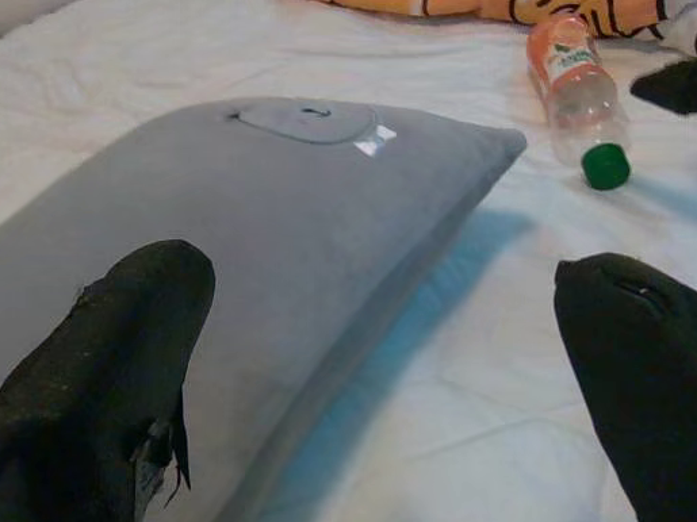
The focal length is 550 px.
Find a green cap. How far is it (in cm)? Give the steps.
Location: (606, 168)
Endpoints: (596, 147), (615, 187)
Span in the image = √((615 - 596)² + (187 - 147)²) = 44 px
Physical span ≈ 3.2 cm
Distance from the camera = focal length · physical span / span in the image = 550 · 3.2 / 44 = 40.0 cm
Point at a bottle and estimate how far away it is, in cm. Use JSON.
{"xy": [577, 88], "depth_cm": 43.7}
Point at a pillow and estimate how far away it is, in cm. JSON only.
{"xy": [321, 206], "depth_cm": 26.1}
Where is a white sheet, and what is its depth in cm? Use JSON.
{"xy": [459, 446], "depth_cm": 29.1}
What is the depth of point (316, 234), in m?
0.253
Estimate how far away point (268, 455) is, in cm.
23.0
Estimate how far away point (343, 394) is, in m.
0.321
